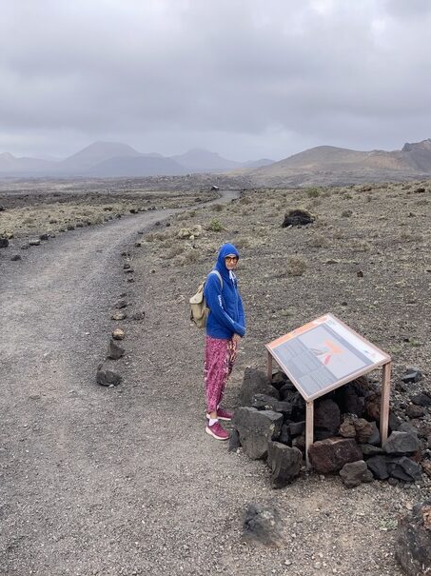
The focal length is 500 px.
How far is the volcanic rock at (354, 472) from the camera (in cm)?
516.8
